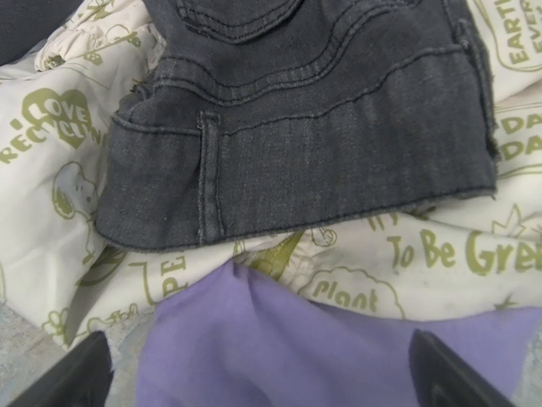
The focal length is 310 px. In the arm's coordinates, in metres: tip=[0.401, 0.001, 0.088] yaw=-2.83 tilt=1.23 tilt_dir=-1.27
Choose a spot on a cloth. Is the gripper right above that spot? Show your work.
Cloth: at (245, 351)
Going straight down, the gripper lands at: (255, 383)
Error right in the image ≈ -0.004 m
Error up in the image ≈ 0.010 m
Image right, in the arm's axes = (cos(yaw), sin(yaw)) = (cos(-2.83), sin(-2.83)) = (-0.952, -0.307)
Image up, in the arm's axes = (-sin(yaw), cos(yaw)) = (0.307, -0.952)
Move = error right * image right + error up * image up = -0.004 * (-0.952, -0.307) + 0.010 * (0.307, -0.952) = (0.007, -0.008) m
New position = tip + move = (0.401, 0.001) + (0.007, -0.008) = (0.408, -0.007) m
Length of the move = sqrt(0.007^2 + (-0.008)^2) = 0.011 m
Lined up (within 0.02 m)? 0.011 < 0.02, so yes
